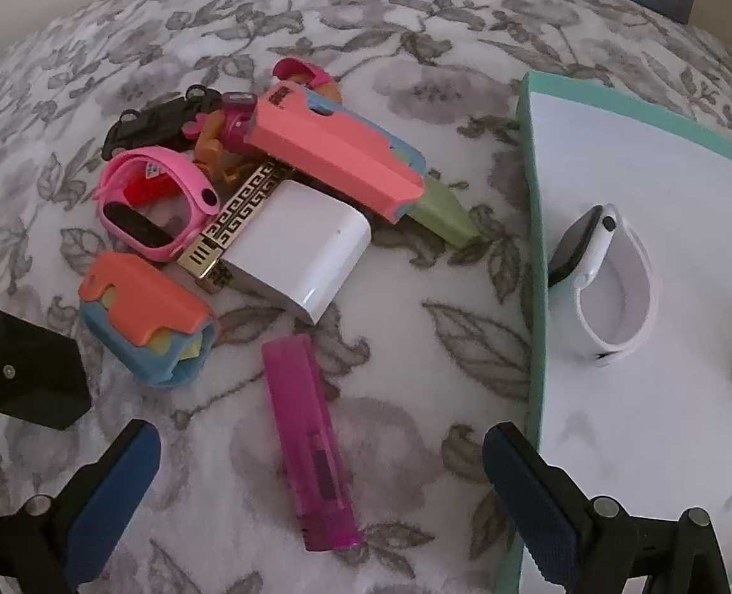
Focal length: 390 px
Estimate the true distance between the spot at column 270, row 502 and the spot at column 421, row 215. Tell me briefly. Answer: ~12.6 cm
Tell me how far into the scene the spot at column 598, row 385 sits, measured from the camera. Tell me briefly. Answer: About 13.4 cm from the camera.
How far away from the viewer does the spot at column 219, row 224 sit? Tell me briefly. Answer: It's roughly 15.0 cm from the lens.
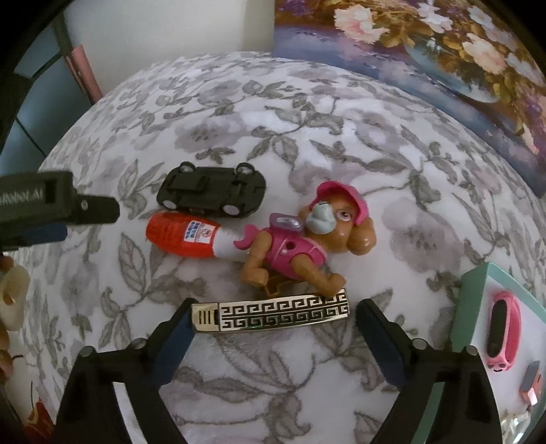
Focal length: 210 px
Estimate the true distance between the spot at column 166, row 318 and the spot at column 293, row 354. Tell me briefly. Answer: ~8.3 cm
Tell me how far into the scene the spot at column 166, row 318 sits, measured from the camera. Tell me briefly. Answer: About 11.6 cm from the camera.
How far away from the viewer does the spot at column 296, row 369 sit? Tell me briefly. Answer: It's roughly 10.1 cm from the lens.
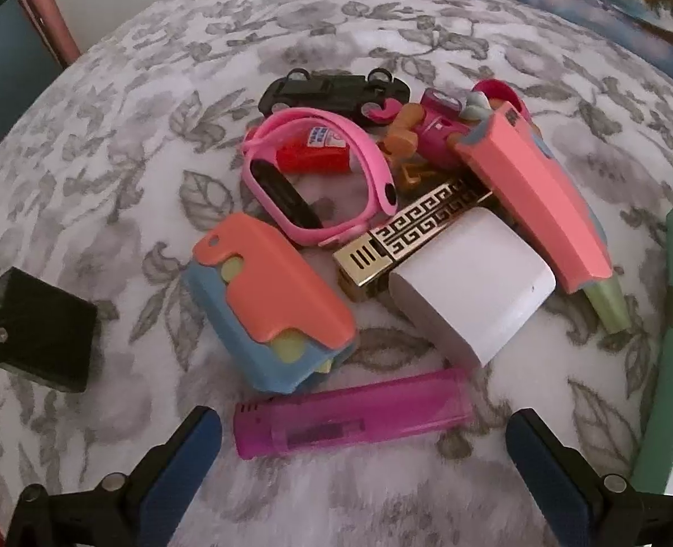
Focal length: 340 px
Estimate the true distance between the spot at column 475, row 456 and the spot at column 577, row 275. Tell me briefly. Answer: ~7.3 cm
Tell me how far into the scene the spot at column 649, row 379 sits, measured from the camera. Tell me briefly. Answer: About 9.5 cm from the camera.
How far away from the viewer does the spot at column 640, row 364 sit? Tell me briefly. Answer: It's roughly 9.9 cm from the lens.
